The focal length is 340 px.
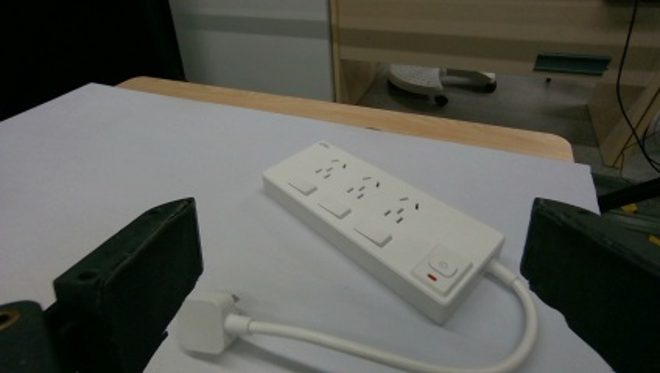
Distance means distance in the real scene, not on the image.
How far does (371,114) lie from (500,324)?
0.358 meters

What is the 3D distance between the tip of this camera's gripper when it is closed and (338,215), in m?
0.172

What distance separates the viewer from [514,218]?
305 mm

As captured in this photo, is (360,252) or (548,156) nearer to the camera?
(360,252)

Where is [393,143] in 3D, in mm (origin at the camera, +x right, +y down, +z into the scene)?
(78, -52, 413)

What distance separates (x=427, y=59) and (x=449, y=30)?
140mm

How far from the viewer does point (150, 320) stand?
0.226 feet

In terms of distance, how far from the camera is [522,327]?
0.746ft

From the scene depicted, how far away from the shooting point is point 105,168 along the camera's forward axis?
410mm

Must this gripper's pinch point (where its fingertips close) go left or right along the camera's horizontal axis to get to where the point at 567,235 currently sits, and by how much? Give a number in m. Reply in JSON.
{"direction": "right", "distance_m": 0.045}

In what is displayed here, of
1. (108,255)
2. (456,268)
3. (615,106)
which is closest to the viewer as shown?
(108,255)

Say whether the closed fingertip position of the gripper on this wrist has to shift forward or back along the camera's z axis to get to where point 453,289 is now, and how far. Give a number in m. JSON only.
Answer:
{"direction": "forward", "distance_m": 0.114}

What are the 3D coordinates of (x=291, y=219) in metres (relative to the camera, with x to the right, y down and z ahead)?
(-0.036, 0.032, 0.322)

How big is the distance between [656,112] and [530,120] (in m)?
0.481

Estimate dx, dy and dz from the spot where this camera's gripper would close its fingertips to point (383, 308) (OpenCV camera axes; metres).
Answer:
(0.030, 0.082, 0.132)

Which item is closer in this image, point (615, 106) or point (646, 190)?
point (646, 190)

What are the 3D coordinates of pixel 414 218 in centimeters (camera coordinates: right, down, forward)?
(7.0, 2.7, 27.9)

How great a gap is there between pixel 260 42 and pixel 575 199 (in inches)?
60.11

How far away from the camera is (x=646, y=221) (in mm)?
1090

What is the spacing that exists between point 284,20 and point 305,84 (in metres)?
0.294

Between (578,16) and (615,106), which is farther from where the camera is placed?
(615,106)

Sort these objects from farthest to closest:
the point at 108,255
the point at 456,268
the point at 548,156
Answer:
the point at 548,156
the point at 456,268
the point at 108,255

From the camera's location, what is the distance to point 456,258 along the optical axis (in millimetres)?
243

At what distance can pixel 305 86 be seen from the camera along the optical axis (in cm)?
163.1

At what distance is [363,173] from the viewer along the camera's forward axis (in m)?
0.330

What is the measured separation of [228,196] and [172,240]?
28.7 cm

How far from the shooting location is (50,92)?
1.133 m
